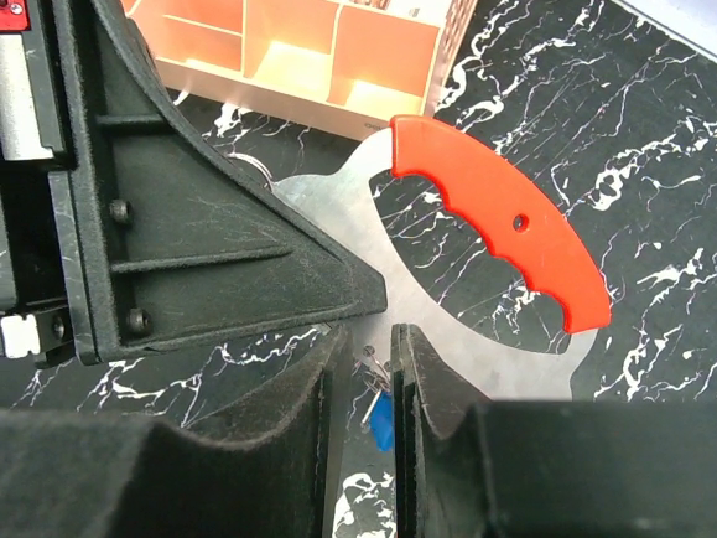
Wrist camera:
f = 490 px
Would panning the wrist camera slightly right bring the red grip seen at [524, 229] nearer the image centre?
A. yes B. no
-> A.
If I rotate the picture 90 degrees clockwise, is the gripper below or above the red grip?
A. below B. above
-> B.
